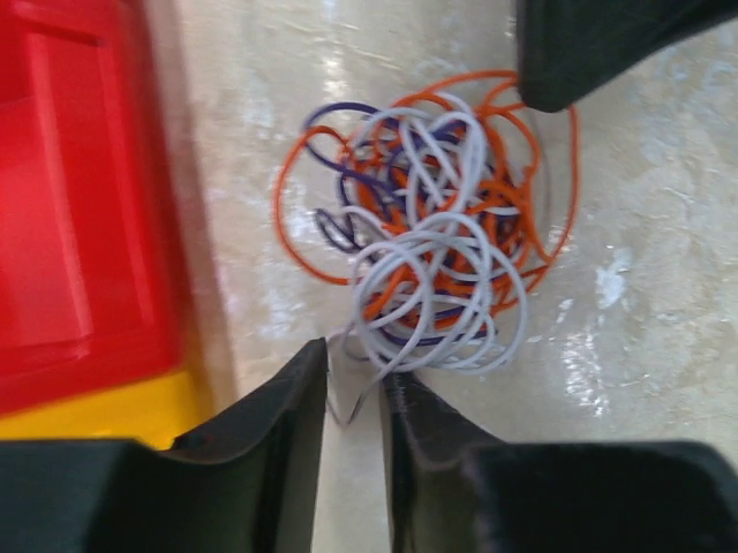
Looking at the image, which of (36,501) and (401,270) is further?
(401,270)

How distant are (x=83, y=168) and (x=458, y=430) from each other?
0.426 ft

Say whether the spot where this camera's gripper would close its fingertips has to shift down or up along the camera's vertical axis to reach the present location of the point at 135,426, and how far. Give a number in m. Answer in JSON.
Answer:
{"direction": "down", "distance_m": 0.020}

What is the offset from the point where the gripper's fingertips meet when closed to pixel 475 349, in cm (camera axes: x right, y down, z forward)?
(4.2, -0.1, 0.3)

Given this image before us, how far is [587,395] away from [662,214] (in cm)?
6.5

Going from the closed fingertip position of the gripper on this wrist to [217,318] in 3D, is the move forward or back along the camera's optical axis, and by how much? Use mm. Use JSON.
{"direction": "forward", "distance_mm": 24}

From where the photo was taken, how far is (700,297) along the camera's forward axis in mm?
145

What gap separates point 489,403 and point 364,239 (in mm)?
73

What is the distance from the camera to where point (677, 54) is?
14.2 cm

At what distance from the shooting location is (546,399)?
15.5cm

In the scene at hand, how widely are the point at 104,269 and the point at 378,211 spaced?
85 mm

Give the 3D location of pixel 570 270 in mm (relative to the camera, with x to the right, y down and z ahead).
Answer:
(65, -3, 151)

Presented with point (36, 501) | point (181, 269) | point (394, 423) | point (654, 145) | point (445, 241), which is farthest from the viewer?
point (181, 269)

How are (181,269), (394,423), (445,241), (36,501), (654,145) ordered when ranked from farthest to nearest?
(181,269)
(654,145)
(445,241)
(394,423)
(36,501)

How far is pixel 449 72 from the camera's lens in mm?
153

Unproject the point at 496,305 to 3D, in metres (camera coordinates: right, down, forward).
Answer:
(0.039, 0.008, 0.144)

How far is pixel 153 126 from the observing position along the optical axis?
162 mm

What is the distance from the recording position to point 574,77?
0.10 meters

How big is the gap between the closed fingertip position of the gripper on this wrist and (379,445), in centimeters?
4.1

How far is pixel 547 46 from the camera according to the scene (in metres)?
0.09

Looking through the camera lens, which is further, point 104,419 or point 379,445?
point 379,445

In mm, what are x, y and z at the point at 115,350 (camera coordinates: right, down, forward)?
(-77, 21, 132)

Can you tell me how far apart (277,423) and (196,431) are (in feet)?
0.05

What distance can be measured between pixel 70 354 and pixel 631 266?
0.17 m

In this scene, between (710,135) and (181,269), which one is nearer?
(710,135)

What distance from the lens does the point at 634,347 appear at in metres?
0.15

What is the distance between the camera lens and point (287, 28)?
161 mm
